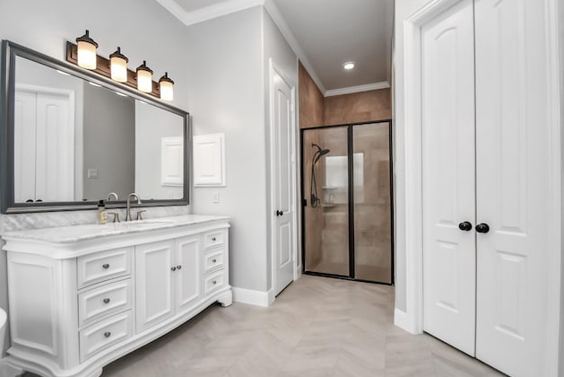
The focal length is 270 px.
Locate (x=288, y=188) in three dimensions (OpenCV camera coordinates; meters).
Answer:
(0.08, 0.01, 3.24)

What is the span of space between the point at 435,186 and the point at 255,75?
1.87 meters

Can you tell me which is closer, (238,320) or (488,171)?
(488,171)

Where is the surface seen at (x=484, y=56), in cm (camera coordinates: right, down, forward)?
(125, -82, 168)

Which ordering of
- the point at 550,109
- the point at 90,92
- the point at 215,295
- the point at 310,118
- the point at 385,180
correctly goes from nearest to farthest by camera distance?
the point at 550,109, the point at 90,92, the point at 215,295, the point at 385,180, the point at 310,118

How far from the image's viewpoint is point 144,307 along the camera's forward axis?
174 centimetres

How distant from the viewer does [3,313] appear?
44.3 inches

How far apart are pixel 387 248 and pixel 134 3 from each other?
358 centimetres

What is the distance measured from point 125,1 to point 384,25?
8.86 feet

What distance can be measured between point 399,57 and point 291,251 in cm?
230

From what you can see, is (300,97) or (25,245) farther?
(300,97)

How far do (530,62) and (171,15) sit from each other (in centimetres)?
297

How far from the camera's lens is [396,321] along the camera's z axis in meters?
2.18

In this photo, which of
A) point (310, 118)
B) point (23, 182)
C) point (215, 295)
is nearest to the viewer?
point (23, 182)

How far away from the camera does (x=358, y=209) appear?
337 cm

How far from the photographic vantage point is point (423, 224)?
6.72 ft

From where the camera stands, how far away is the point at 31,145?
164 cm

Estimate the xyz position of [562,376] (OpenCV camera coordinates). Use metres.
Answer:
(1.27, 0.85, 1.22)

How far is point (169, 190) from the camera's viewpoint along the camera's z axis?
2643 mm

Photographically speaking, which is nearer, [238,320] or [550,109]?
[550,109]

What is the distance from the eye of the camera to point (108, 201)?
81.8 inches

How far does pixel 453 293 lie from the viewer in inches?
73.4

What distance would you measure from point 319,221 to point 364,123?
1383 millimetres
